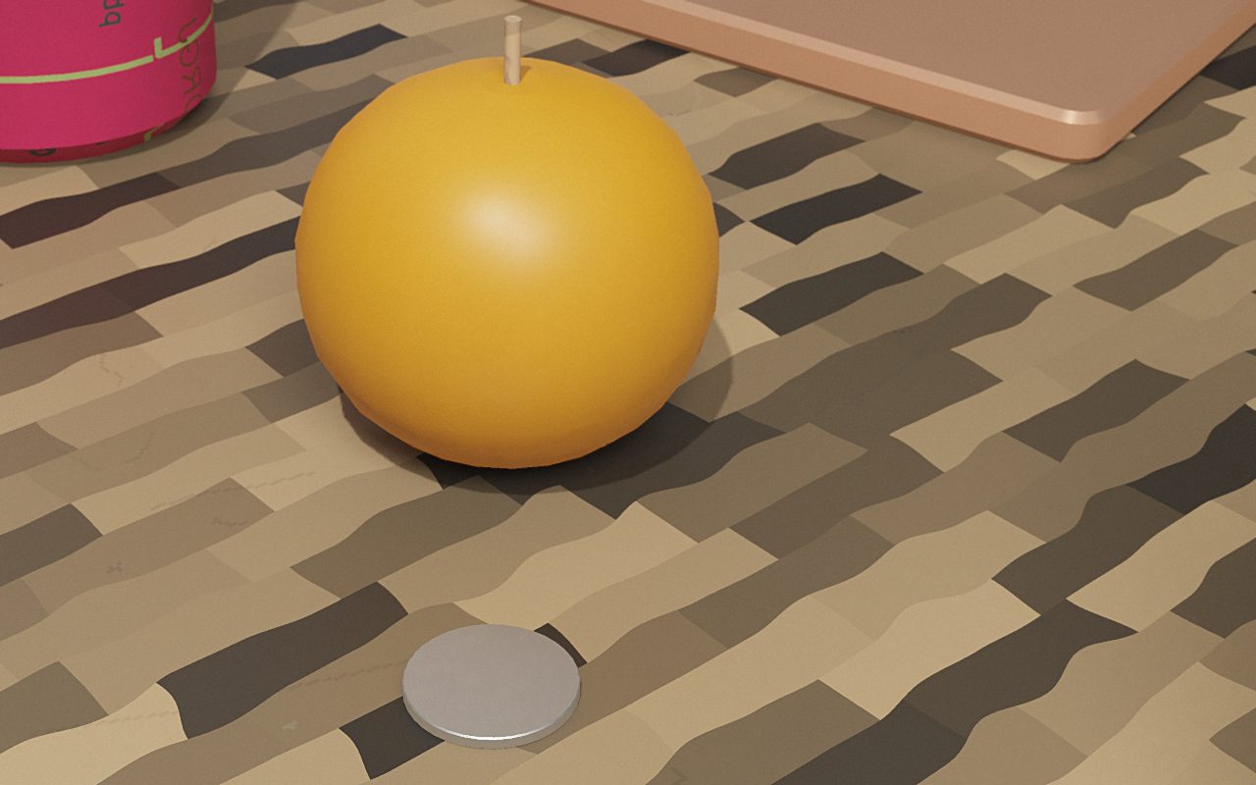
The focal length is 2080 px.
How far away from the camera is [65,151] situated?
0.42 metres

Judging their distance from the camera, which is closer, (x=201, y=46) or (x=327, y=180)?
(x=327, y=180)

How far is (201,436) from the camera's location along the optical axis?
34.2cm

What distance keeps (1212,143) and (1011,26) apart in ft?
0.18

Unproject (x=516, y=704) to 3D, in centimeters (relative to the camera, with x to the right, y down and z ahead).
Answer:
(-1.5, 4.3, 28.6)

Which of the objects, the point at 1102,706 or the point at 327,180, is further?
the point at 327,180

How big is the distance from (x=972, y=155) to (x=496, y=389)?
0.18 meters

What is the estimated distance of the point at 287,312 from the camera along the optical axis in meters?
0.38

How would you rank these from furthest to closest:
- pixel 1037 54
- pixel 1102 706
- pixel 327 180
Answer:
pixel 1037 54 > pixel 327 180 > pixel 1102 706

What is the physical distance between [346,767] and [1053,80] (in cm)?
24.9

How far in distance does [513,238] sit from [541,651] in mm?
59

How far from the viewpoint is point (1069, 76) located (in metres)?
0.46

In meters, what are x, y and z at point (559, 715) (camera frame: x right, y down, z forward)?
(-0.009, 0.044, 0.284)

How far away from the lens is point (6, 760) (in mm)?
275

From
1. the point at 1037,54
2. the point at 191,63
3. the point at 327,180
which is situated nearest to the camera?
the point at 327,180

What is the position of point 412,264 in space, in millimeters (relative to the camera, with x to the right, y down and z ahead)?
(-31, -19, 301)

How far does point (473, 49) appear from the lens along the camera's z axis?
48.4 cm

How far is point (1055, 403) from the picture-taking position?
0.36m

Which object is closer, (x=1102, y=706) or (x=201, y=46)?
(x=1102, y=706)

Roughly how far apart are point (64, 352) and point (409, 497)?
0.07 metres

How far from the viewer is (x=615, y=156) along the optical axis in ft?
1.01

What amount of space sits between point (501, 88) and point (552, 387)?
0.05 metres

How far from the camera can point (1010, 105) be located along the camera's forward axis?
44.5cm
